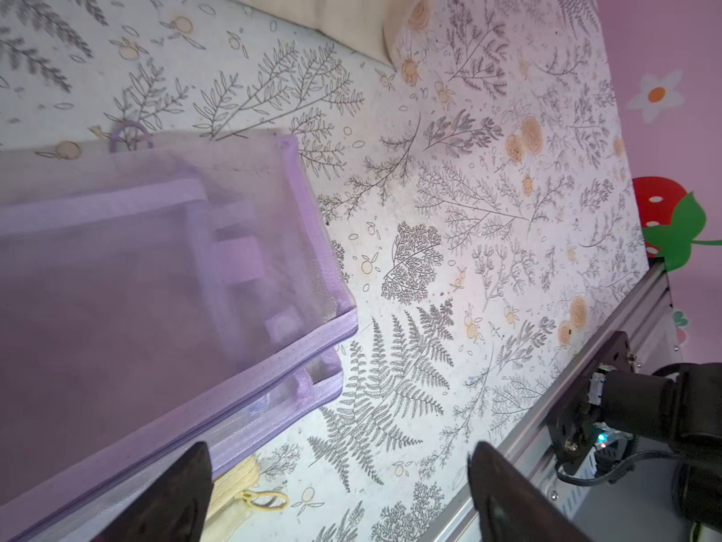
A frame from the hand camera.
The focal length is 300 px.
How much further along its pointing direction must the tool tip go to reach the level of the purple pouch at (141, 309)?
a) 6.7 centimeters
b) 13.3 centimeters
a)
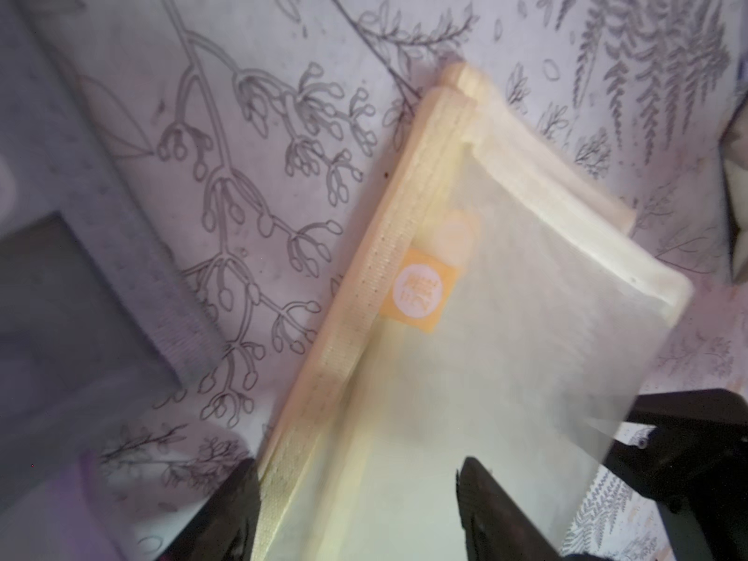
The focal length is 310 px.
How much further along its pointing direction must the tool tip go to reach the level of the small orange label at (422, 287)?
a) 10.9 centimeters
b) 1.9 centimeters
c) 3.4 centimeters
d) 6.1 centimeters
c)
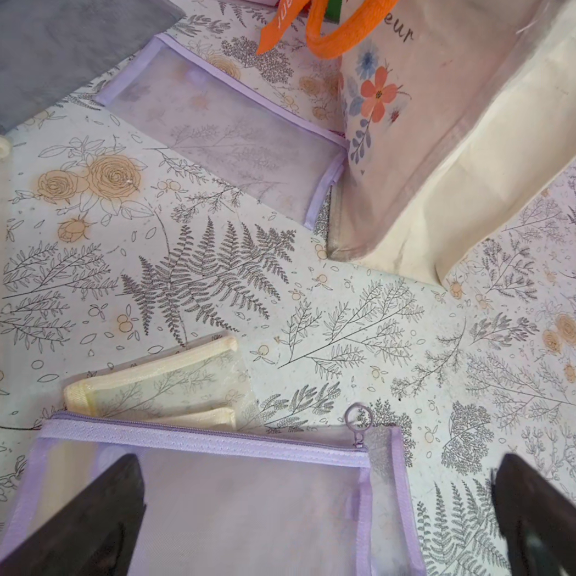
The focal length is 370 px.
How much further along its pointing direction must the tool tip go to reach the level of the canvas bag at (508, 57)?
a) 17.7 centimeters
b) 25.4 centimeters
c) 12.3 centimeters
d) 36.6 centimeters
a)
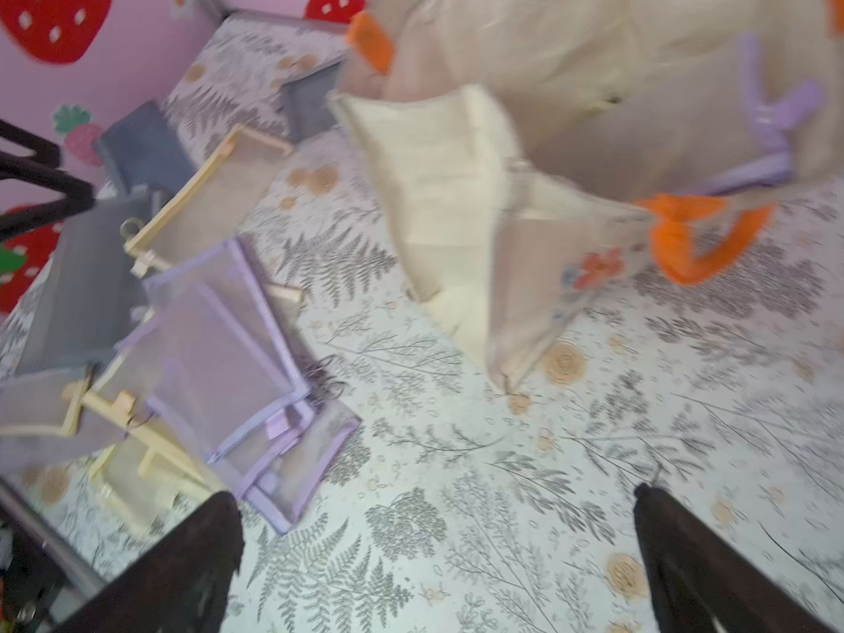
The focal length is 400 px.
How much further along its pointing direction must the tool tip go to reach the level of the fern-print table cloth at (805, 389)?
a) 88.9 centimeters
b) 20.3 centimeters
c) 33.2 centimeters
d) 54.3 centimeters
b)
